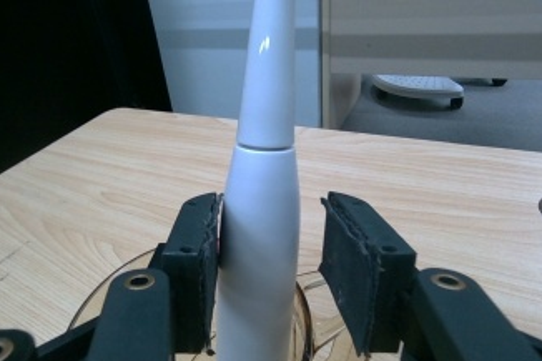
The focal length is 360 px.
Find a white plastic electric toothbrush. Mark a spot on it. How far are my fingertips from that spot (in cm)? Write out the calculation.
Where the fingertips would meet: at (270, 220), depth: about 11.2 cm
White plastic electric toothbrush: at (261, 207), depth: about 9.0 cm
Ahead = object depth - fingertip depth = 9.0 - 11.2 = -2.2 cm
Right of the fingertips: about -0.4 cm
Down from the fingertips: about -0.5 cm
Distance = sqrt(ahead^2 + right^2 + down^2) = sqrt((-2.2)^2 + (-0.4)^2 + (-0.5)^2) = 2.3 cm
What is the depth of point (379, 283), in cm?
7.3
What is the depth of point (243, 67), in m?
1.350
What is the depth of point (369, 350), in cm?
7.8
